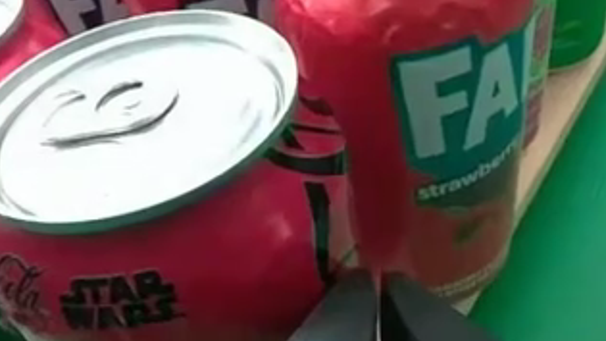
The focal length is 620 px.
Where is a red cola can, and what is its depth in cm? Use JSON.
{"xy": [152, 182], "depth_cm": 8.7}
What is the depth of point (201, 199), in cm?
8.8
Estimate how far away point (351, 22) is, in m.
0.135
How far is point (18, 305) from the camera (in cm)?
9.4
